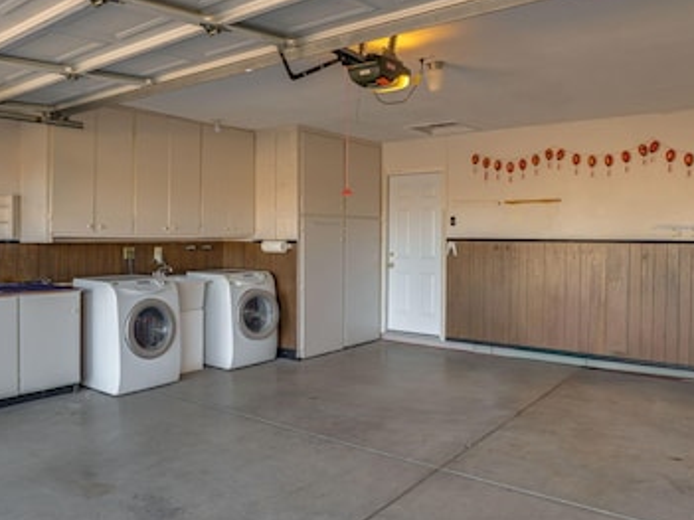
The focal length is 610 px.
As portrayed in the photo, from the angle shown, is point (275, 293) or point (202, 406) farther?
point (275, 293)

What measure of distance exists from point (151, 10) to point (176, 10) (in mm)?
116

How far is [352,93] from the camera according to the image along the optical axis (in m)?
4.82

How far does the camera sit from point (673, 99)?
16.9ft

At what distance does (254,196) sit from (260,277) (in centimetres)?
98

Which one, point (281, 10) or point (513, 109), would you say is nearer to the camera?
point (281, 10)

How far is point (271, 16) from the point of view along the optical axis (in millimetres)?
2958

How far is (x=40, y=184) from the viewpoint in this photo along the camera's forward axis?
4.86 meters

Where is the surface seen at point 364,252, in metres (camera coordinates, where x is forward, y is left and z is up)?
(7.18, -0.19, 0.10)

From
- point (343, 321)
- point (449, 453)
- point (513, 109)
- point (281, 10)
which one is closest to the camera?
point (281, 10)

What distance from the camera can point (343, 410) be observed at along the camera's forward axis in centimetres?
457

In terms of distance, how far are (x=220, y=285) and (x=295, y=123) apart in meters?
1.77

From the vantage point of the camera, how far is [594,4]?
295 cm

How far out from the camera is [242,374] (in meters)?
5.60

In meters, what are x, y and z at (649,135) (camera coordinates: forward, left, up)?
(5.82, -2.78, 1.16)

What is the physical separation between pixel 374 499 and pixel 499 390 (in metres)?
2.44

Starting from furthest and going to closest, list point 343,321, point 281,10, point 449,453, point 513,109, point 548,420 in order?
point 343,321, point 513,109, point 548,420, point 449,453, point 281,10

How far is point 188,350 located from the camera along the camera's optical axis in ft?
18.3

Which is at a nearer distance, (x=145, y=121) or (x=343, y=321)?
(x=145, y=121)

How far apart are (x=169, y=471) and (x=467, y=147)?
189 inches

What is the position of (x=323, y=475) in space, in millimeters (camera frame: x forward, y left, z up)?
(3351, 136, -1158)

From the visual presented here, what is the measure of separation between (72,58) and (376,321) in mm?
4772

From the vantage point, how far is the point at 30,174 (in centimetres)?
495
